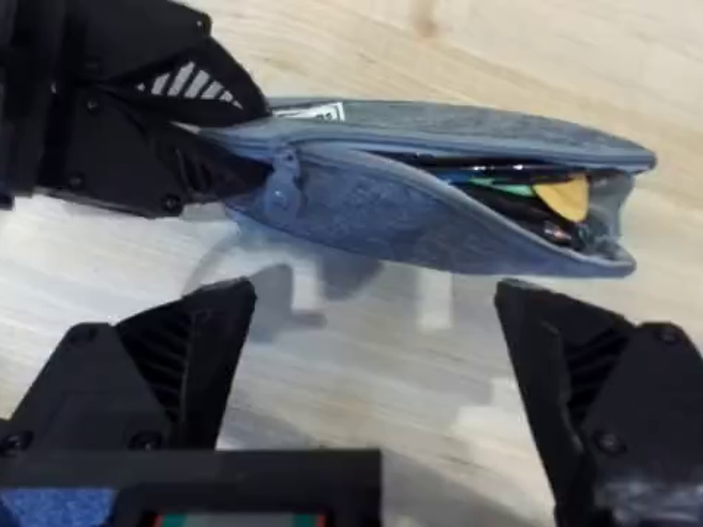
Prompt: Compute the depth of pixel (479, 90) in camera coordinates. No need to be exact.
Response: Estimated at 32cm.

Prompt: What's the camera's distance to the grey-blue fabric pencil pouch at pixel (440, 191)? No need to be exact.
Response: Roughly 24cm.

Prompt: For this photo, is pixel (397, 220) or pixel (265, 385) closer to the camera?
Response: Pixel (397, 220), by the look of it.

Prompt: Measure the grey-blue fabric pencil pouch at pixel (440, 191) to pixel (479, 90), straight line. No need to be exact.
Response: Roughly 12cm in a straight line.

Prompt: please estimate depth for pixel (671, 129)
No need to be exact.
Response: 33cm from the camera.

